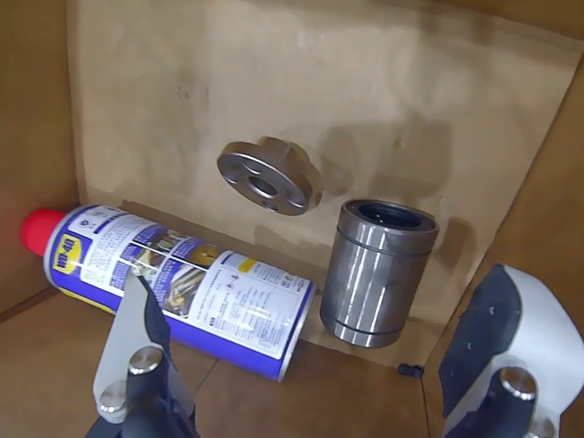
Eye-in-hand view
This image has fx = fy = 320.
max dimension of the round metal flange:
0.059 m
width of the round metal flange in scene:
0.041 m
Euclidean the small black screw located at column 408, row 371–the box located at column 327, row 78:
0.204 m
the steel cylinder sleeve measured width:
0.049 m
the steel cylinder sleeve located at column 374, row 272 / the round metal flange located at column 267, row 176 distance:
0.075 m
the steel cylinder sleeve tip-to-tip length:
0.082 m
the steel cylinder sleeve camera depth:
0.157 m
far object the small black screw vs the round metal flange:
the small black screw
